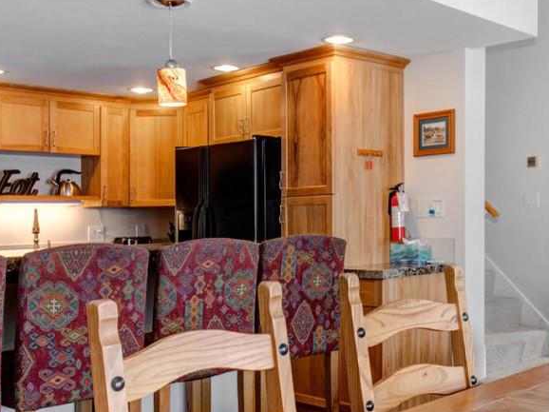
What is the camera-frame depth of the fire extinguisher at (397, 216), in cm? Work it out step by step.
Edge pixels: (398, 182), (397, 243)
True size across the line of sight ≈ 37.1 cm
Size in the image = √((398 - 397)² + (243 - 182)²) = 61 px
Focal length ≈ 790 px
Depth = focal length × true size / size in the image = 790 × 37.1 / 61 = 480.5 cm
